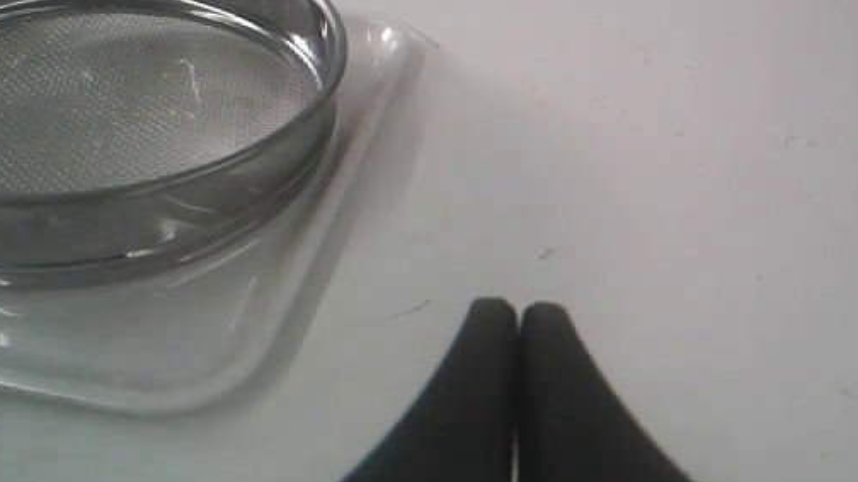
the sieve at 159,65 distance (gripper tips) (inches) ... 13.5
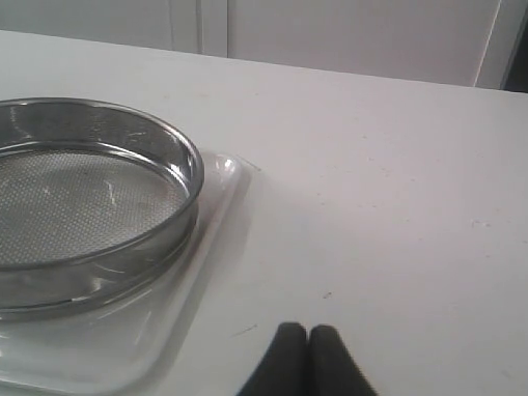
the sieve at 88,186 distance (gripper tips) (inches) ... 13.5
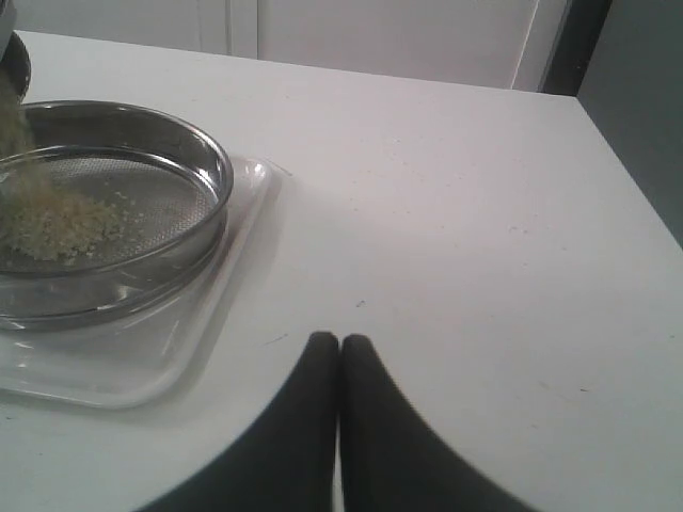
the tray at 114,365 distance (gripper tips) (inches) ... 8.5
